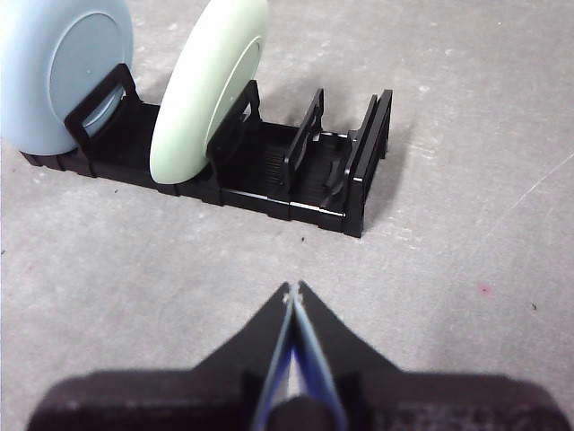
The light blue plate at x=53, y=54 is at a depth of 35.0 cm.
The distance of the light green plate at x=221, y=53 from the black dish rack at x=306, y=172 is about 16.0 cm.
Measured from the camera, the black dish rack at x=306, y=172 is 41.6 cm away.
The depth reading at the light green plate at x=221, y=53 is 28.7 cm.
